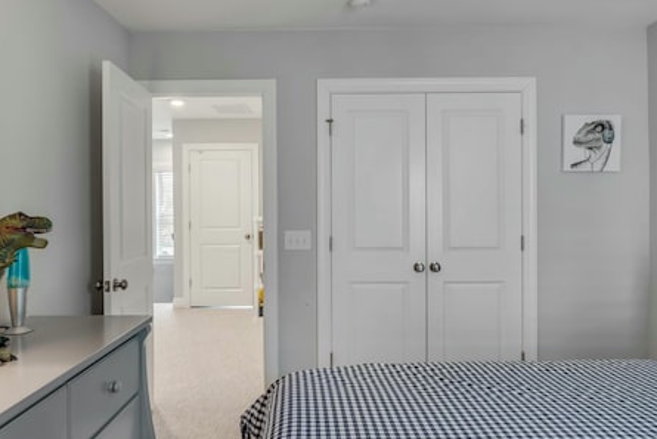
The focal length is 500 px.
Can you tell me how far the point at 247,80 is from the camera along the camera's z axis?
310cm

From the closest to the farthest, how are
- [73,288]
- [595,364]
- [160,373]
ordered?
[595,364] < [73,288] < [160,373]

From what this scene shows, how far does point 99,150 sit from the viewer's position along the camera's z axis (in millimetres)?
2683

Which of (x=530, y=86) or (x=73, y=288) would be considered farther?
(x=530, y=86)

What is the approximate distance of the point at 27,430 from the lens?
1.15 meters

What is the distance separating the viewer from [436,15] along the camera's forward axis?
2907 mm

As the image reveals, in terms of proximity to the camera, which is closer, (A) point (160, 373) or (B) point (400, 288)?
(B) point (400, 288)

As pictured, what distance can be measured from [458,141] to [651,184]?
3.91ft

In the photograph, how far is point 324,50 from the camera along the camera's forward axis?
3.12 meters

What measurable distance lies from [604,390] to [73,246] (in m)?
2.31

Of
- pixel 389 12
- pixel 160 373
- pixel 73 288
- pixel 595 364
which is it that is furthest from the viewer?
pixel 160 373

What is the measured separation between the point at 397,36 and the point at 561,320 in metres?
2.03

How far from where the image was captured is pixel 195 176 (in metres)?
6.21

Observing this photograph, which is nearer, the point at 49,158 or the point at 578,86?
the point at 49,158

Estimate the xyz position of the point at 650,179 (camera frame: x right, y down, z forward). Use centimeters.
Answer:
(196, -25, 312)

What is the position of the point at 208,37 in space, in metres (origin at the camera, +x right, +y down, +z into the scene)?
(-0.75, -1.14, 3.11)

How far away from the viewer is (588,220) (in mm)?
3158

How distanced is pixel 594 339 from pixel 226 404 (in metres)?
2.34

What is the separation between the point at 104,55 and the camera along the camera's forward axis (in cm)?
274

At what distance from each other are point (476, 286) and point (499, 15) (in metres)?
1.61

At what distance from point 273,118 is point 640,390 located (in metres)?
2.29

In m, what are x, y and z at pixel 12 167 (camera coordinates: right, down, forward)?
(-1.24, -0.20, 1.94)

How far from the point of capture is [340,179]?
3.13 metres
